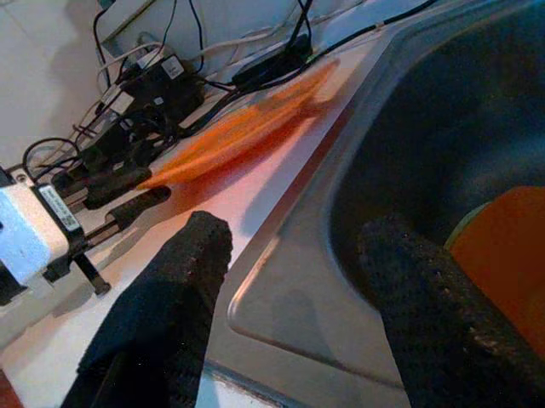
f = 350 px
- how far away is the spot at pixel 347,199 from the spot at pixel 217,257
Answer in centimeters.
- About 15.7 cm.
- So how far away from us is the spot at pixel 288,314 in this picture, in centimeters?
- About 15.9 cm.
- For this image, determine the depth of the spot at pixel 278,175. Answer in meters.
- About 0.277 m.
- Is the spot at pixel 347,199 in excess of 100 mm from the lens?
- Yes.
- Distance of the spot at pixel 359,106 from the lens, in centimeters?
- About 30.6 cm.
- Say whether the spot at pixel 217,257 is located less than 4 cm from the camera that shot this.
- No.
